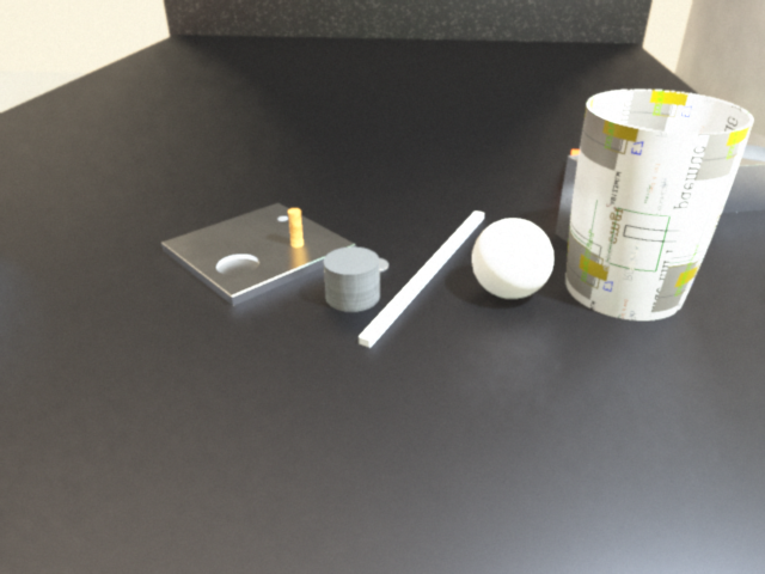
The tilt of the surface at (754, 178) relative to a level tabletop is 90 deg.
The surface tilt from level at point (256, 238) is 0 deg.
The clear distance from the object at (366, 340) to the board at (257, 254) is 6.3 centimetres.
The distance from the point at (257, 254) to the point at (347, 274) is 10.5 centimetres.
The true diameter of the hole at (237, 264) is 3.2 centimetres.
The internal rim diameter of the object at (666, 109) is 9.4 centimetres.
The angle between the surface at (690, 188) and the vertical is 1 deg.
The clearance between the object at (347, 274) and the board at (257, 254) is 2.9 centimetres.
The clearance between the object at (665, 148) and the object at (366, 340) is 9.1 centimetres.
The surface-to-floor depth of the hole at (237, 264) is 0.3 centimetres.
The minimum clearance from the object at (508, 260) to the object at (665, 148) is 1.4 centimetres.
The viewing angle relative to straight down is 58 deg.
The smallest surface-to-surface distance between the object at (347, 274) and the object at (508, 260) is 6.7 centimetres.
